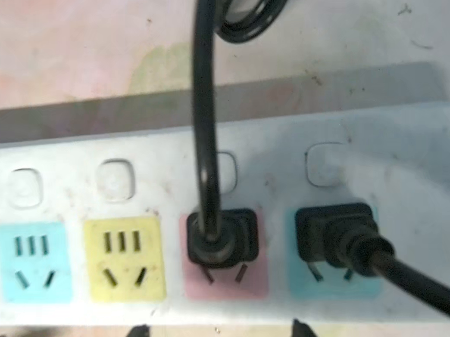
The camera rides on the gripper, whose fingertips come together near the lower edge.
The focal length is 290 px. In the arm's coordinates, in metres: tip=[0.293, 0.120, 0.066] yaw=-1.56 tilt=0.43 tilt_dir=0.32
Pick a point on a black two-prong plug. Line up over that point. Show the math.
Black two-prong plug: pixel (235, 248)
Going straight down, the gripper lands at: (219, 307)
Offset right in the image: about 0.006 m
Offset up in the image: about 0.024 m
Image right, in the arm's axes = (cos(yaw), sin(yaw)) = (cos(-1.56), sin(-1.56)) = (0.011, -1.000)
Image up, in the arm's axes = (-sin(yaw), cos(yaw)) = (1.000, 0.011)
Move = offset right * image right + offset up * image up = 0.006 * (0.011, -1.000) + 0.024 * (1.000, 0.011) = (0.024, -0.006) m
New position = tip + move = (0.293, 0.120) + (0.024, -0.006) = (0.317, 0.114) m
Distance to move = sqrt(0.024^2 + (-0.006)^2) = 0.025 m
Already lined up (within 0.02 m)? 0.025 >= 0.02, so no
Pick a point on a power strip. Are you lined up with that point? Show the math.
Power strip: pixel (36, 232)
Going straight down, the gripper lands at: (219, 307)
Offset right in the image: about -0.079 m
Offset up in the image: about 0.024 m
Image right, in the arm's axes = (cos(yaw), sin(yaw)) = (cos(-1.56), sin(-1.56)) = (0.011, -1.000)
Image up, in the arm's axes = (-sin(yaw), cos(yaw)) = (1.000, 0.011)
Move = offset right * image right + offset up * image up = -0.079 * (0.011, -1.000) + 0.024 * (1.000, 0.011) = (0.023, 0.079) m
New position = tip + move = (0.293, 0.120) + (0.023, 0.079) = (0.316, 0.199) m
Distance to move = sqrt(0.023^2 + 0.079^2) = 0.082 m
Lined up (within 0.02 m)? 0.082 >= 0.02, so no
